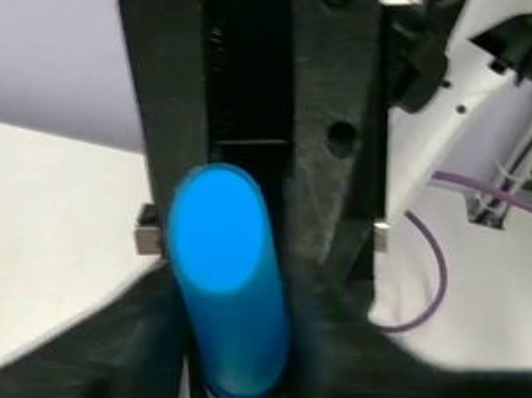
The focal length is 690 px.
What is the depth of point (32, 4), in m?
0.746
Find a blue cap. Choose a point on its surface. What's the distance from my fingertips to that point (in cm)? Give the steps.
Where the fingertips would meet: at (239, 268), depth ≈ 14.9 cm
Blue cap: at (219, 242), depth ≈ 10.2 cm
Ahead = object depth − fingertip depth = 10.2 − 14.9 = -4.7 cm
Right of the fingertips ≈ -0.1 cm
Down from the fingertips ≈ -0.9 cm
Distance = √(ahead² + right² + down²) = √((-4.7)² + (-0.1)² + (-0.9)²) = 4.8 cm
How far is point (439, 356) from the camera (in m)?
0.693
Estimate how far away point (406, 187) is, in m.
0.535
